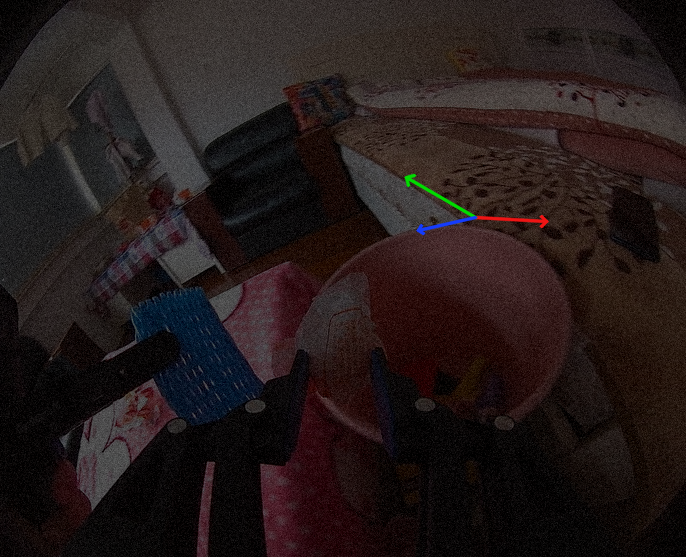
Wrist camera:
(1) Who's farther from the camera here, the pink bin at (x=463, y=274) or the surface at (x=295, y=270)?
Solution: the surface at (x=295, y=270)
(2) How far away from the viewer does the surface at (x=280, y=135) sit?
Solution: around 154.0cm
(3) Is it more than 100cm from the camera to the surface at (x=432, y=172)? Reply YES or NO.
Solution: NO
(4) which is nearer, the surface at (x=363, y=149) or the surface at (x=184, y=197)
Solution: the surface at (x=363, y=149)
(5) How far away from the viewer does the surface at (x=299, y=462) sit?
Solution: around 17.0cm
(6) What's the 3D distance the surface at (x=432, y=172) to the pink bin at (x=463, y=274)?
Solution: around 26.8cm
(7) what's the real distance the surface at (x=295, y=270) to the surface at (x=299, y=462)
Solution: around 25.9cm
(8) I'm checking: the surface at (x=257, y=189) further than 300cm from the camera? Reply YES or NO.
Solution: NO
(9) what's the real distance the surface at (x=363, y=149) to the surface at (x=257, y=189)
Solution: around 88.3cm
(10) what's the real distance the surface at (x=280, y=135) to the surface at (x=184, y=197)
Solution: around 77.8cm
